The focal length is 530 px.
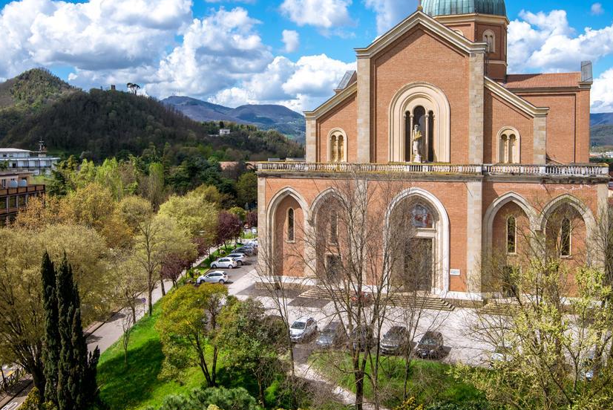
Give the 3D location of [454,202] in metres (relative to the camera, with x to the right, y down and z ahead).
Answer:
(8.10, -0.18, 29.24)

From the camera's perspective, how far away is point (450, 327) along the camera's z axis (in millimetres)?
26453

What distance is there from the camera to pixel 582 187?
2713 cm

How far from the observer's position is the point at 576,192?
27271 millimetres

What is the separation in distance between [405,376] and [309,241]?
6862 mm

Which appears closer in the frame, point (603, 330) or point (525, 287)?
point (603, 330)

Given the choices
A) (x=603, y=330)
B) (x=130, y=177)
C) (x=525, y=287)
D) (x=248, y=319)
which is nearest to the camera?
(x=603, y=330)

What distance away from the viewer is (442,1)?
3633cm

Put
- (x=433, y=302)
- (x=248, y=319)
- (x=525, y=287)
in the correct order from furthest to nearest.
(x=433, y=302)
(x=248, y=319)
(x=525, y=287)

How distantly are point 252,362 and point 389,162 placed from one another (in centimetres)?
1493

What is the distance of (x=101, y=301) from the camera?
1083 inches

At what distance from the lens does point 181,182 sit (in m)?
65.6

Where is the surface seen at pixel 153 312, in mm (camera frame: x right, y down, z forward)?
(-9378, 6529, 33531)

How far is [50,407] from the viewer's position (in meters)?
19.0

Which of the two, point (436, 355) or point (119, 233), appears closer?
point (436, 355)

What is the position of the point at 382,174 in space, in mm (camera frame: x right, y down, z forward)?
(3900, -1612, 27291)

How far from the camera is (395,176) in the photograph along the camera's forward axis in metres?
27.1

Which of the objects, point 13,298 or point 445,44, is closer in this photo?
point 13,298

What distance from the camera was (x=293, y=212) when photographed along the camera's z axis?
33139mm

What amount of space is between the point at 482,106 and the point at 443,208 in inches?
246

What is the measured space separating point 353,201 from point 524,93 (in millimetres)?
20839

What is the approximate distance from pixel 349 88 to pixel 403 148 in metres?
5.13

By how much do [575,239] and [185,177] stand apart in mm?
47788
